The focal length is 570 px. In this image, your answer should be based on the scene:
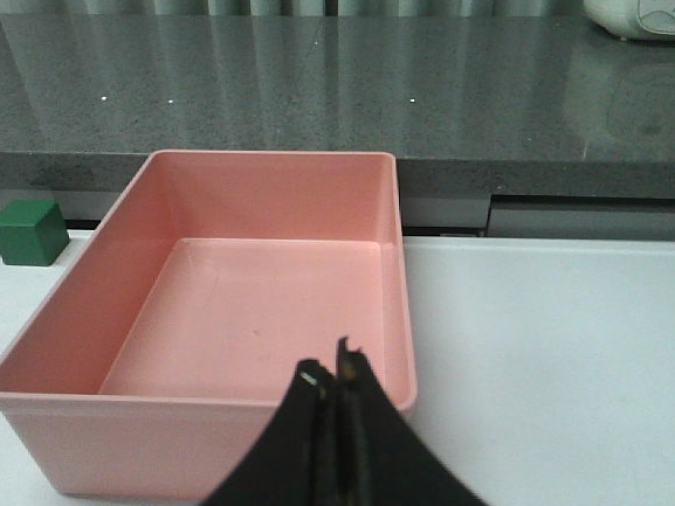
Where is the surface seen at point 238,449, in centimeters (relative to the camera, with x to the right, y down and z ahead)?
(-5.7, 11.2, 33.1)

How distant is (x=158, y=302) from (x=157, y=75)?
41.2cm

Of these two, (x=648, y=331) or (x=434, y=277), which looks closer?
(x=648, y=331)

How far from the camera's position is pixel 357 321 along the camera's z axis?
50.7cm

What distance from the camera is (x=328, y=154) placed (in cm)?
55.6

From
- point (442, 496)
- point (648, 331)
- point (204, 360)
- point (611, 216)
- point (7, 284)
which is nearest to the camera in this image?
point (442, 496)

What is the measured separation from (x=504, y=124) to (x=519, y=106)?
63 millimetres

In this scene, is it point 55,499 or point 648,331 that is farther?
point 648,331

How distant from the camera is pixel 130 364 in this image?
0.461 meters

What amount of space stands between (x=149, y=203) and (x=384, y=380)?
27.4 centimetres

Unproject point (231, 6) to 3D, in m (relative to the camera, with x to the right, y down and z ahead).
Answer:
(-0.210, -0.487, 1.130)

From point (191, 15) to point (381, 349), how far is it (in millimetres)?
884

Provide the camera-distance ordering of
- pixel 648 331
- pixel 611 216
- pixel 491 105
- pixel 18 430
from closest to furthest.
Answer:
pixel 18 430 → pixel 648 331 → pixel 611 216 → pixel 491 105

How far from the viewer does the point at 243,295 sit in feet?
1.757

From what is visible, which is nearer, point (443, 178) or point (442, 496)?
point (442, 496)

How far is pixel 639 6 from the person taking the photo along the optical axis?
34.33 inches

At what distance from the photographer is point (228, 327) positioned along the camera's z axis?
497mm

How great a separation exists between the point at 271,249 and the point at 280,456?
0.524 meters

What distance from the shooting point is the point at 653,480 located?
0.385 metres

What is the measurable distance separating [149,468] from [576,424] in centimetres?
29.3

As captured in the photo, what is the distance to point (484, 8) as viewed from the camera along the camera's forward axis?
1112 mm

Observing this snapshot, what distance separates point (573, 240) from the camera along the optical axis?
62.2 cm

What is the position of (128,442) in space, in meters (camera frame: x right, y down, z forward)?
(-0.120, 0.108, 0.331)
